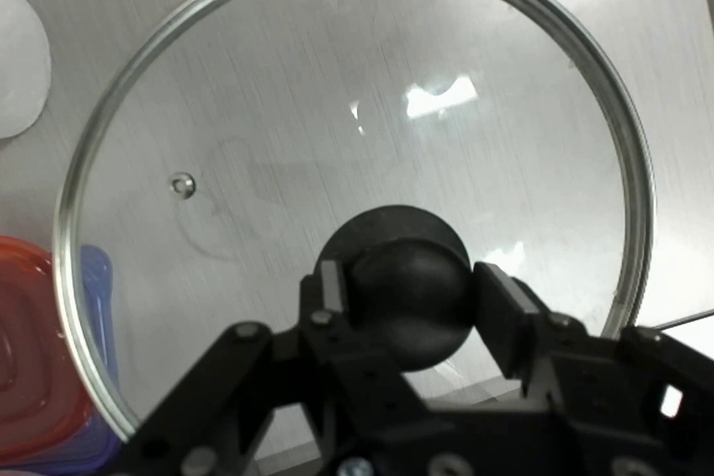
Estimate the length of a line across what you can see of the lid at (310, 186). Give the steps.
Real size ≈ 24.1 cm
Edges: (54, 240), (636, 118)
Size in pixels = √((636 − 54)² + (240 − 118)²) = 595 px
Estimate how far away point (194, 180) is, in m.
0.397
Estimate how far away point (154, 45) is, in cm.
18.2
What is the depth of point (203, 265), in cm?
41.0
